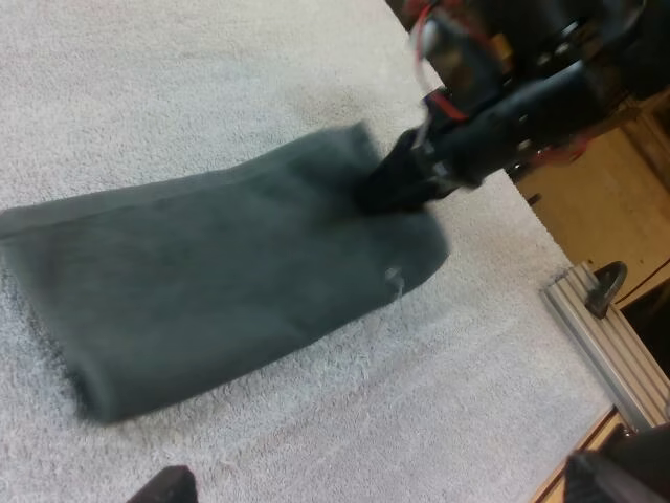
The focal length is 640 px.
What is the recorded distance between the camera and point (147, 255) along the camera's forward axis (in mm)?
385

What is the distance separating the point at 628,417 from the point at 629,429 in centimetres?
1.1

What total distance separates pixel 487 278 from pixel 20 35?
40.6cm

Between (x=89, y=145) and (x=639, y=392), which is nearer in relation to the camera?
(x=89, y=145)

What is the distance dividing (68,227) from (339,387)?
194mm

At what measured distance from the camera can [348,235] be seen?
491mm

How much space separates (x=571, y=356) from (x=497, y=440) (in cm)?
15.0

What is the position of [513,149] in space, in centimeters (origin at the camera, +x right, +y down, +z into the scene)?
(9.4, -6.5, 36.6)

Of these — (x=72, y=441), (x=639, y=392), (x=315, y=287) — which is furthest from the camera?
(x=639, y=392)

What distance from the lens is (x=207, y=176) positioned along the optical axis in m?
0.440

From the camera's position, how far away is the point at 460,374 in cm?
49.8

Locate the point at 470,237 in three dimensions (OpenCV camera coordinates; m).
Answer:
(0.113, -0.024, 0.591)

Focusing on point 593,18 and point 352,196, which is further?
point 352,196

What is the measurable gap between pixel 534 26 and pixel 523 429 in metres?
0.314

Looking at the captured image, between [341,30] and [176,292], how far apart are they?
0.353m

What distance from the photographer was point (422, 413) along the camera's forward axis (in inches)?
18.04

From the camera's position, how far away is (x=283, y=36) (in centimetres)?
56.3

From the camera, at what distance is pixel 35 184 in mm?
366

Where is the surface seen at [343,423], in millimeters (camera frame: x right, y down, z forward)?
(-3, 104, 414)

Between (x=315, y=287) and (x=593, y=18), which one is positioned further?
(x=315, y=287)

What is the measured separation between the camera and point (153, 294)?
376 millimetres

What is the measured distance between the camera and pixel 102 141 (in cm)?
40.5

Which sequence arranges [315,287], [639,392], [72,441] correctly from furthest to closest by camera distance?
[639,392] → [315,287] → [72,441]
